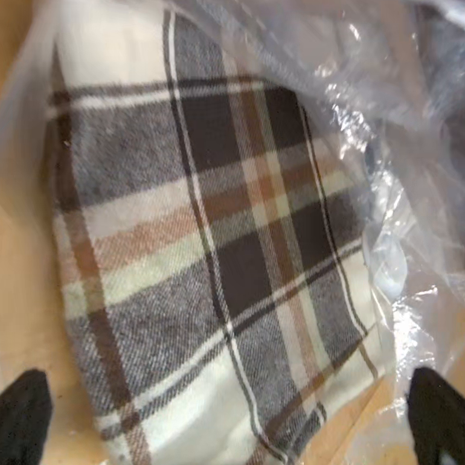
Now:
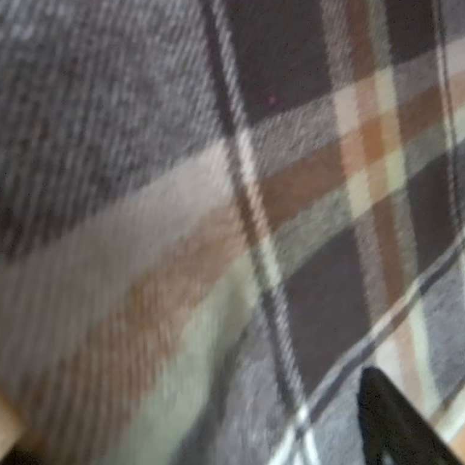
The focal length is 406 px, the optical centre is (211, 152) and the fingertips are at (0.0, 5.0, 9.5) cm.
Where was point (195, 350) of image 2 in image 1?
[163, 259]
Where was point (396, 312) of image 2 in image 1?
[289, 289]
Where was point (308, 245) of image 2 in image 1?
[230, 235]
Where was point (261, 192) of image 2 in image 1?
[203, 204]
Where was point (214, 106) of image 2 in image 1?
[181, 162]
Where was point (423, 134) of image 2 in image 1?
[300, 188]
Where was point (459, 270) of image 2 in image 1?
[336, 275]
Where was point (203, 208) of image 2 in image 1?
[176, 205]
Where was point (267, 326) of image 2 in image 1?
[208, 270]
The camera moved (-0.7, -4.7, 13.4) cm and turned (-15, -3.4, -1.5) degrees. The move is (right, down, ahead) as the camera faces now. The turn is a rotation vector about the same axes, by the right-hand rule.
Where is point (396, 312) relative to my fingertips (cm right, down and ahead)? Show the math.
Same point in image 1: (289, 289)
Lens distortion: small
Without the rotation = (289, 289) rotated by (15, 3.4, 1.5) degrees = (308, 181)
Shift in y = 181 - 312 = -131 px
Pixels from centre = 181 - 152 = 29 px
Depth = (focal length * move down - pixels from centre * move ahead) / shift = (406 * (-4.7) - 29 * 13.4) / (-131) = (-1908.2 - 388.6) / (-131) = -2296.8 / (-131) = 17.5 cm
Right of the camera ~ 8.0 cm
Down from the camera ~ 6.5 cm
From the fingertips = (right, down, depth) - fingertips = (8.0, 6.5, 17.5) - (0.0, 5.0, 9.5) = (8.0, 1.5, 8.0) cm
Between the fingers? no
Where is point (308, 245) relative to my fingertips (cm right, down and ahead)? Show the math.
Same point in image 1: (230, 235)
Lens distortion: small
Without the rotation = (230, 235) rotated by (15, 3.4, 1.5) degrees = (253, 128)
Shift in y = 128 - 245 = -117 px
Pixels from centre = 128 - 152 = -24 px
Depth = (focal length * move down - pixels from centre * move ahead) / shift = (406 * (-4.7) - (-24) * 13.4) / (-117) = (-1908.2 - (-321.6)) / (-117) = -1586.6 / (-117) = 13.6 cm
Right of the camera ~ 3.2 cm
Down from the camera ~ 2.9 cm
From the fingertips = (right, down, depth) - fingertips = (3.2, 2.9, 13.6) - (0.0, 5.0, 9.5) = (3.2, -2.1, 4.1) cm
Between the fingers? no
